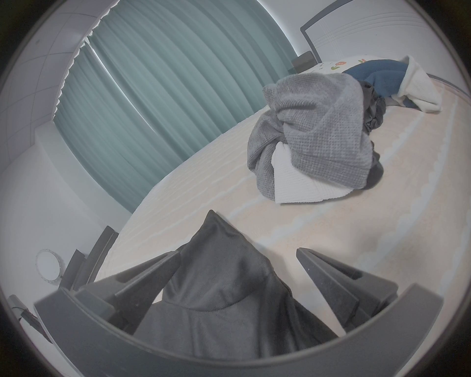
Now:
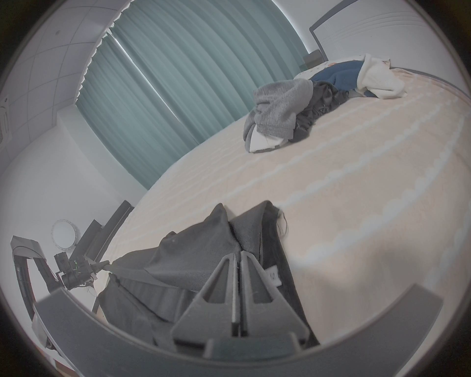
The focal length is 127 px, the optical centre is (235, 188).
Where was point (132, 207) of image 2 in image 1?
[116, 233]
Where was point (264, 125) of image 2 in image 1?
[321, 159]
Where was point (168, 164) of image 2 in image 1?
[151, 184]
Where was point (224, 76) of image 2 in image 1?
[207, 85]
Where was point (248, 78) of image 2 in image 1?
[234, 86]
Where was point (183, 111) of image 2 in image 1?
[164, 125]
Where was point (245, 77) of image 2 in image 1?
[231, 85]
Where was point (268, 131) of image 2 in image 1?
[329, 173]
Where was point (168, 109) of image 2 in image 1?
[147, 124]
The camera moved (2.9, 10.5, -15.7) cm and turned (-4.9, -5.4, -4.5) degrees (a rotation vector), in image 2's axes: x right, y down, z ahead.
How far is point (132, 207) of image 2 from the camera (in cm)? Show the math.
In image 1: (116, 233)
Lens distortion: too large to triangulate
Depth by eye ~ 199.4 cm
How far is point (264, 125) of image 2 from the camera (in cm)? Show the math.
In image 1: (321, 159)
Lens distortion: too large to triangulate
Depth by eye ~ 25.1 cm
